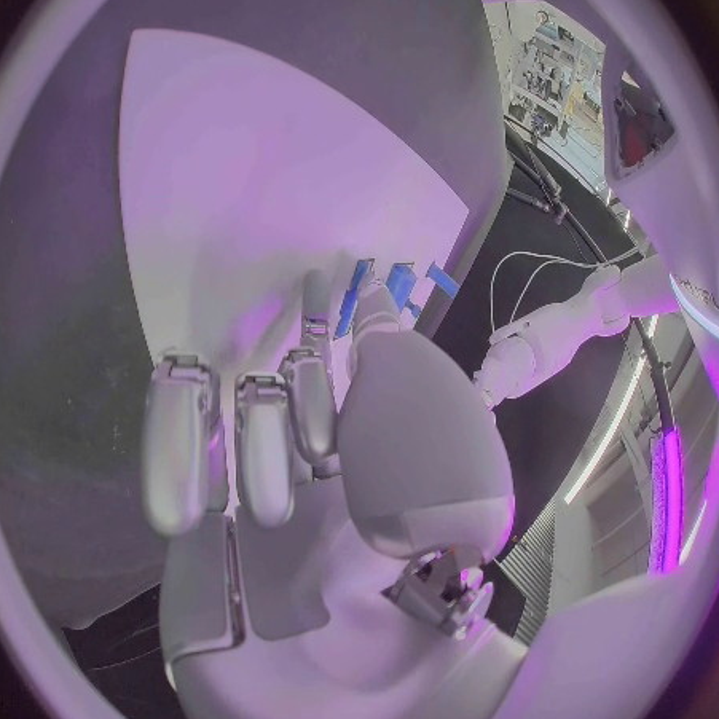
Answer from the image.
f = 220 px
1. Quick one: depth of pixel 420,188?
Around 15.3 cm.
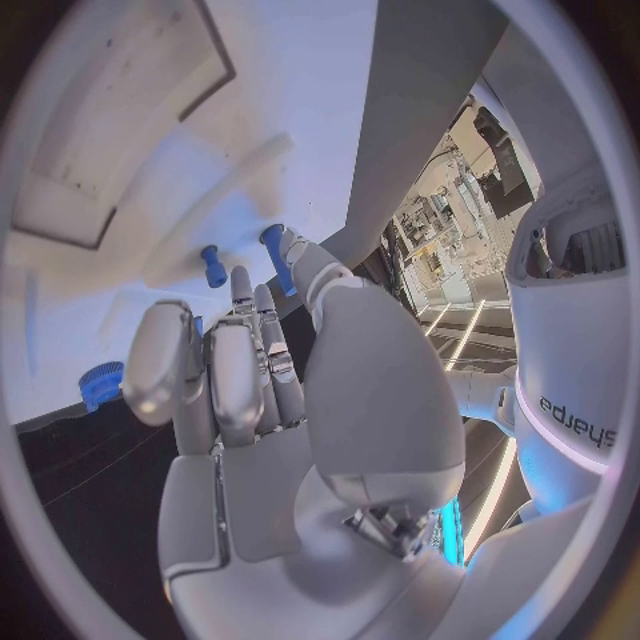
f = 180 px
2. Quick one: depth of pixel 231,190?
Around 7.9 cm.
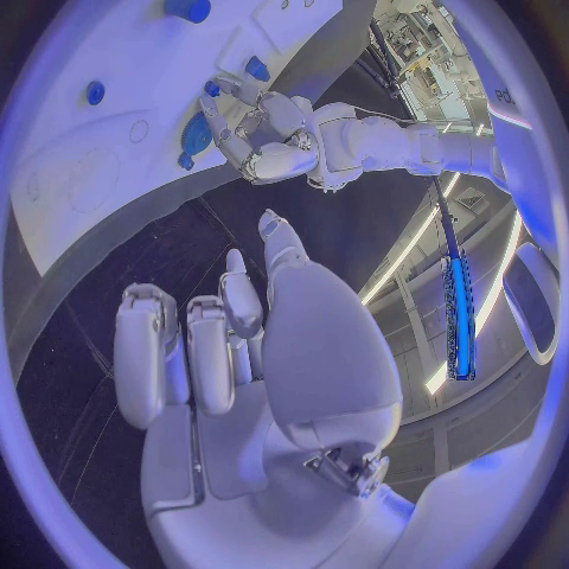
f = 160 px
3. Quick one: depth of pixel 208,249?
Around 85.7 cm.
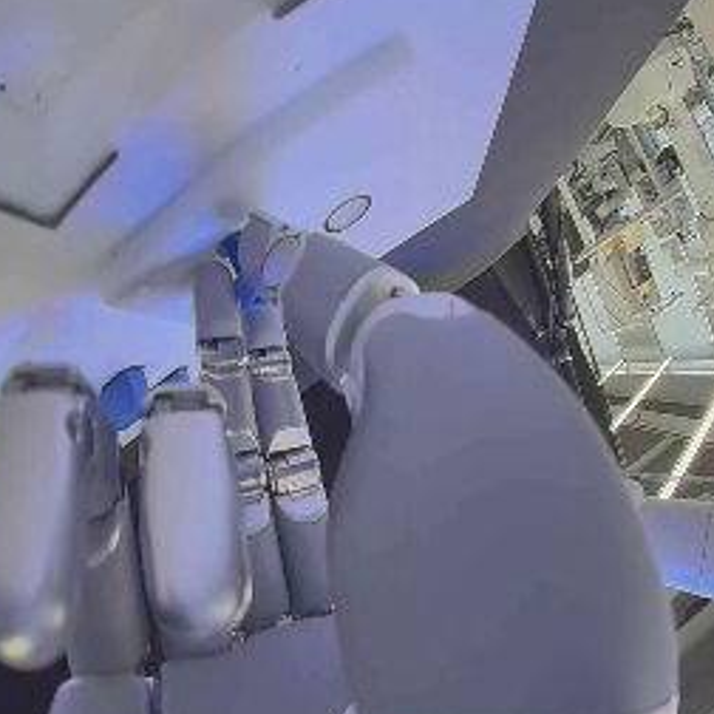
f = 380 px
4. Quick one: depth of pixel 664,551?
Around 33.9 cm.
